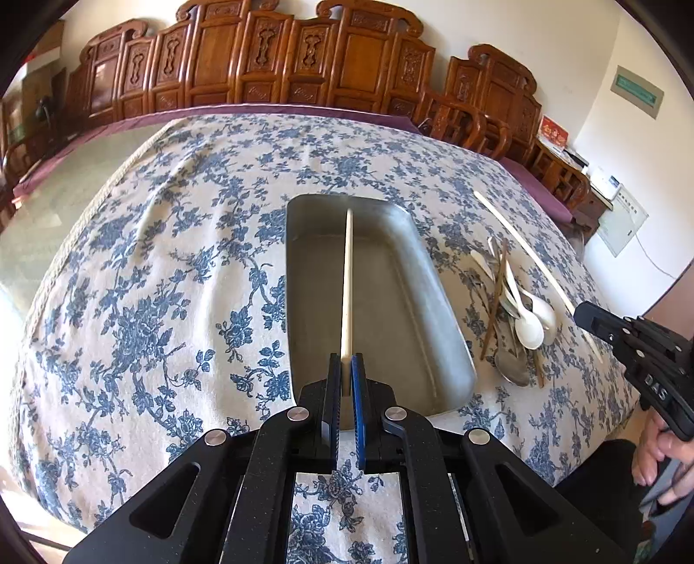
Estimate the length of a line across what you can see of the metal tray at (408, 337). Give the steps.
True size ≈ 13.7 cm
Opposite edges: (286, 304), (450, 304)
Size in pixels = 450 - 286 = 164 px
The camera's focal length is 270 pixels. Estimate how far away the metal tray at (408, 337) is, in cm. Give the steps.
Depth = focal length · true size / size in pixels = 270 · 13.7 / 164 = 22.6 cm
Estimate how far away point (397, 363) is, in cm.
21.8
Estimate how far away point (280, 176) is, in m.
0.352
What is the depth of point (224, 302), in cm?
21.7
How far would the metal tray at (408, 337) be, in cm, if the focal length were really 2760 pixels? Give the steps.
Depth = focal length · true size / size in pixels = 2760 · 13.7 / 164 = 230.6 cm
